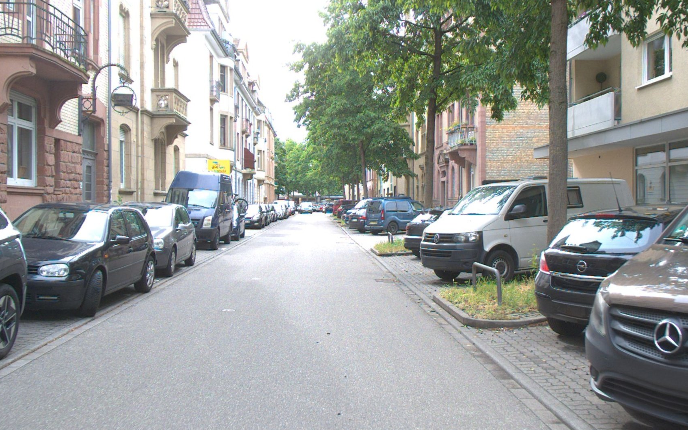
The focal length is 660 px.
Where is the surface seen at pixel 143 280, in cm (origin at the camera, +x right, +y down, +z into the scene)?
(-339, 106, 1106)

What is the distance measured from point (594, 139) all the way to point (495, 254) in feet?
29.9

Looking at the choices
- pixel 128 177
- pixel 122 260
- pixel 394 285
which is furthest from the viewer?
pixel 128 177

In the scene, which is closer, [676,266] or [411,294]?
[676,266]

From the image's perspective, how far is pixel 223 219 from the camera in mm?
23077

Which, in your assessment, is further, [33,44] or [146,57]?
[146,57]

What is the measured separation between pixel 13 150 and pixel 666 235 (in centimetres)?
1360

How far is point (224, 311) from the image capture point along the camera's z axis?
9306 mm

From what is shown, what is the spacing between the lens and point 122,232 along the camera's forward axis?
10.3 meters

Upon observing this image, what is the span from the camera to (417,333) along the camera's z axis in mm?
7998

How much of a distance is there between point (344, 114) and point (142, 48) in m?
24.0

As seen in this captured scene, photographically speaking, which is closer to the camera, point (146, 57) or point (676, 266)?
point (676, 266)

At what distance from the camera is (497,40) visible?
1227 centimetres

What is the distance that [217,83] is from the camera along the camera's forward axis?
134 ft

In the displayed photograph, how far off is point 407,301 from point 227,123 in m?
36.2

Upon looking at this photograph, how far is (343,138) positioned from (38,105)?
3884 cm

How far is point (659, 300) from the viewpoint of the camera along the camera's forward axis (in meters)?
4.25

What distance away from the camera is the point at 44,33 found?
14945 millimetres

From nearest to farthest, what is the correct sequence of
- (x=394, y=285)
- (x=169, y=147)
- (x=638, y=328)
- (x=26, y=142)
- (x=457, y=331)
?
(x=638, y=328) → (x=457, y=331) → (x=394, y=285) → (x=26, y=142) → (x=169, y=147)

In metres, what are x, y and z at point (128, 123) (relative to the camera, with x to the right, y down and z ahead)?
(-7.42, -3.00, 22.39)

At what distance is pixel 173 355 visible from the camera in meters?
6.65

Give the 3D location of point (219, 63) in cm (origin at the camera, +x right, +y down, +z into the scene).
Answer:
(-840, -975, 4405)

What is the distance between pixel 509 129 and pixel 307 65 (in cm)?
1499
